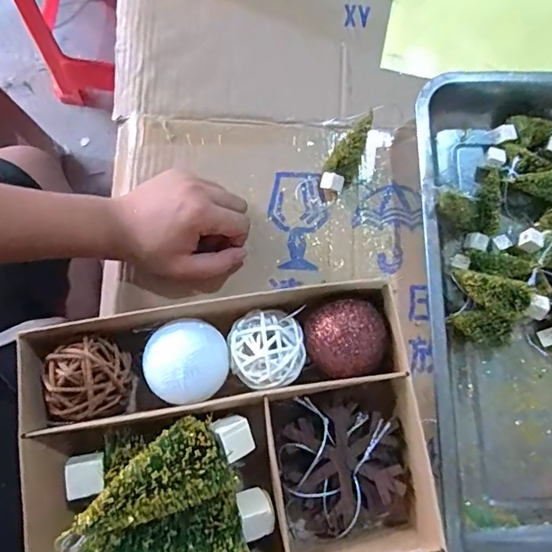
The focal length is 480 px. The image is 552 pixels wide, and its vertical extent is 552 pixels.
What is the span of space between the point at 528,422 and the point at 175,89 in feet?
1.54

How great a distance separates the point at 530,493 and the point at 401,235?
0.26 meters

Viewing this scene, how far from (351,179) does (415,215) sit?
0.07 m

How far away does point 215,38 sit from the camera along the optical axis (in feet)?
1.62

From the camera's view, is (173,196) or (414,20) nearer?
(173,196)

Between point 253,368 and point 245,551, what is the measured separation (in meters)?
0.07

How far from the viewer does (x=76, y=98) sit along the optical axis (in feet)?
3.92

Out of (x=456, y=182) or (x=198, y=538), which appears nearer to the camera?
(x=198, y=538)

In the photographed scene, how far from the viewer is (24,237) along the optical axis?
36.4cm

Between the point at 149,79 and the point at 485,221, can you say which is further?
the point at 149,79

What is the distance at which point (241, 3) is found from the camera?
49.8cm

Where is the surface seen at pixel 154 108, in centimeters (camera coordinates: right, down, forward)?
(-12.4, -17.0, 48.6)

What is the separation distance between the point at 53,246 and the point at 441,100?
36.8 centimetres

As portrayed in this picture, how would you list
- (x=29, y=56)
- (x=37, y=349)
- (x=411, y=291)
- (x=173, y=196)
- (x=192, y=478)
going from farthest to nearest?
(x=29, y=56) → (x=411, y=291) → (x=173, y=196) → (x=37, y=349) → (x=192, y=478)

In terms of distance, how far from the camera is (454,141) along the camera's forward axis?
47.9 cm

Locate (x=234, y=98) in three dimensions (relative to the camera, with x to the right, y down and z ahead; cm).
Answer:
(-4.3, -18.2, 48.9)

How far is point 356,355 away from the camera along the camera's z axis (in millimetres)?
210

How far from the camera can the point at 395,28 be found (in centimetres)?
50.5

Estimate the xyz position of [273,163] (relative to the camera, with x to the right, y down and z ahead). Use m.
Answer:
(-0.002, -0.112, 0.478)

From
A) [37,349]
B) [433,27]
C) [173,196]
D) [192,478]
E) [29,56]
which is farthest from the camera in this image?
[29,56]

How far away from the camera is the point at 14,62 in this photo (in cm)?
127.6

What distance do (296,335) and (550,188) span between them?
34.6 cm

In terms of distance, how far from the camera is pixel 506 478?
1.410 feet
